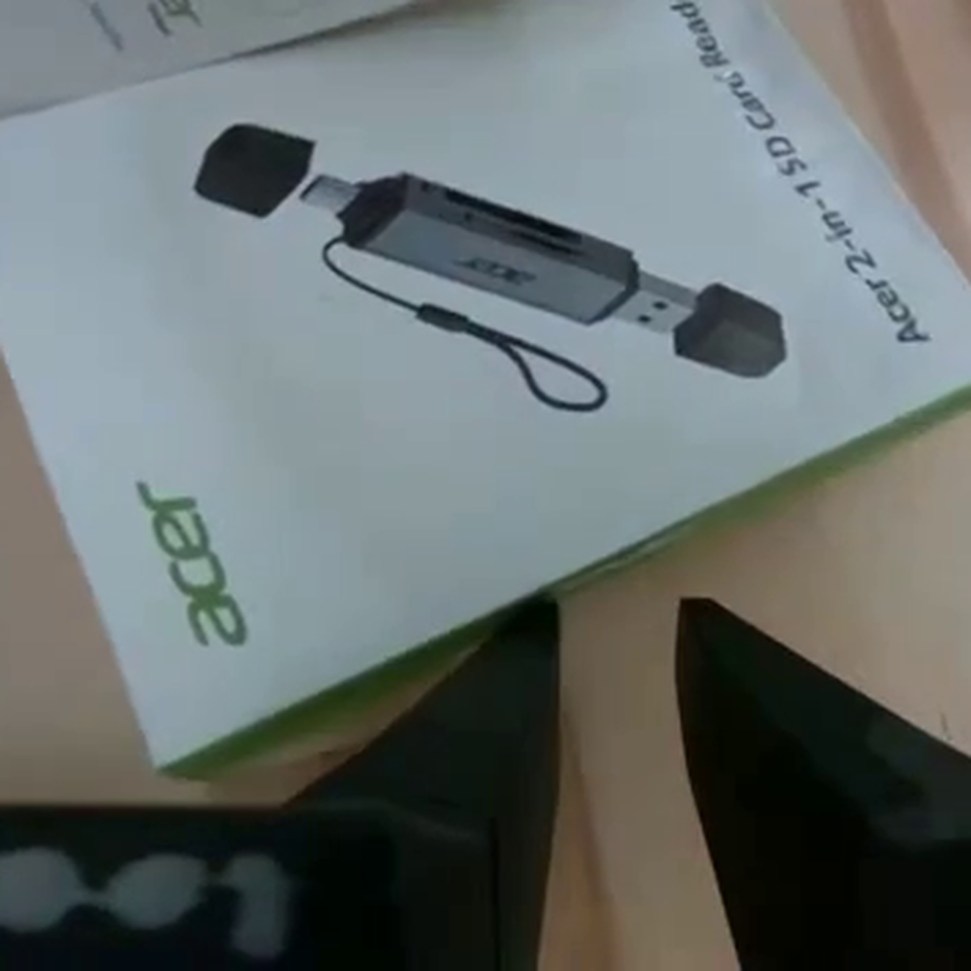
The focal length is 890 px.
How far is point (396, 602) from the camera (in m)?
0.102
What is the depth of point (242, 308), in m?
0.111
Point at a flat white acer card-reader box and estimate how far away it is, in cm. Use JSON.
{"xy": [481, 368], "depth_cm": 11.2}
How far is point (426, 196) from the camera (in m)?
0.118
